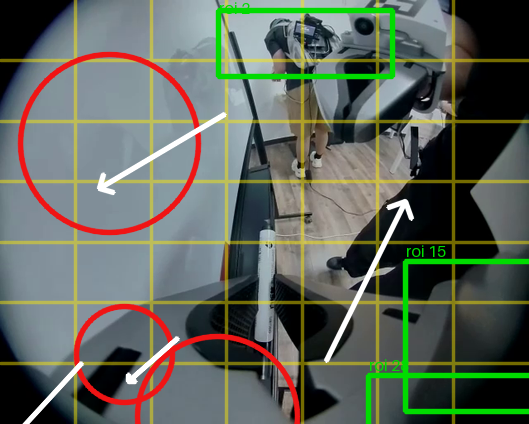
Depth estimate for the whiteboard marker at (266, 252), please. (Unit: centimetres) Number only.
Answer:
11.1
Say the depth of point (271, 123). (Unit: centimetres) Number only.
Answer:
148.0
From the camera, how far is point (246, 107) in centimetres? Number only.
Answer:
30.2
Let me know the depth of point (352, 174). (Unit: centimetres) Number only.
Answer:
115.9
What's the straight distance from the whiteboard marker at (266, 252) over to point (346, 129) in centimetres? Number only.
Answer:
11.5
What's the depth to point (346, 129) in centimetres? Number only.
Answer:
6.4
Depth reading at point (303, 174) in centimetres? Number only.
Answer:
120.5
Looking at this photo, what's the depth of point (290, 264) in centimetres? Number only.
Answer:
85.3
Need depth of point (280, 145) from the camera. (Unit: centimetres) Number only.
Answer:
162.2
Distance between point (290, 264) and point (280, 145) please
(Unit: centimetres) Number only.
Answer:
153.6
